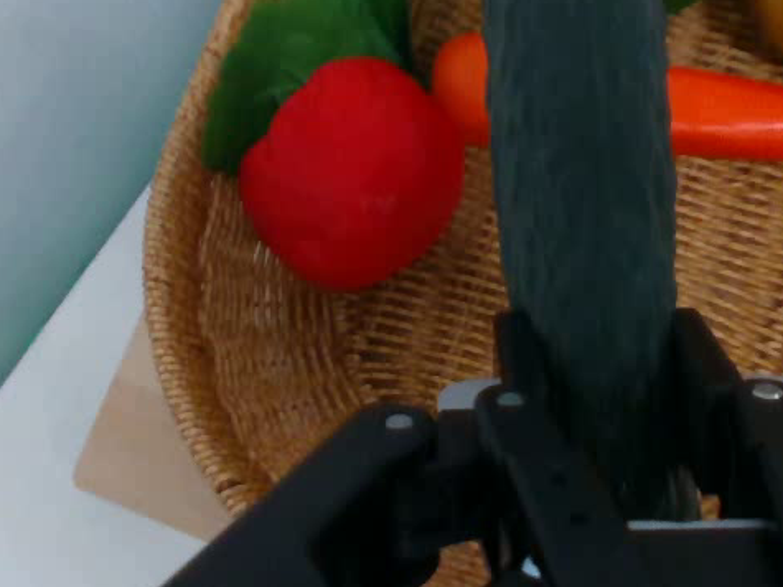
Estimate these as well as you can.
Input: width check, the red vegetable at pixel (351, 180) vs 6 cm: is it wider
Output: yes
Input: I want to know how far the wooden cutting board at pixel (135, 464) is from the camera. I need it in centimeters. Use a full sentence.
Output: The camera's distance to the wooden cutting board at pixel (135, 464) comes out to 39.2 cm.
